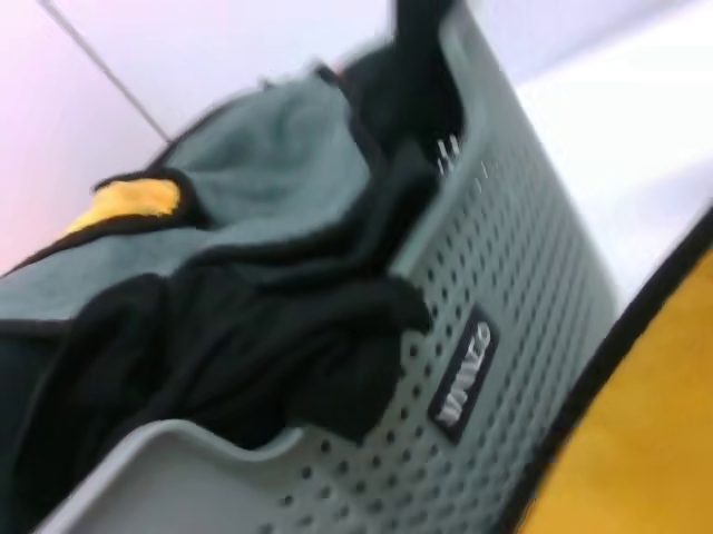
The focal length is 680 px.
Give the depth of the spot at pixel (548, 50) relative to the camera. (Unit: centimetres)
73.2
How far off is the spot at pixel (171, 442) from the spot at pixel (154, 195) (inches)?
7.7
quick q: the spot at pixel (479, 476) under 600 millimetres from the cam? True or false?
True
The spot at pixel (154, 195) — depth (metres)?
0.349
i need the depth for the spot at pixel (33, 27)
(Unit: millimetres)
460
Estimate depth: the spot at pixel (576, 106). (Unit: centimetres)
64.8
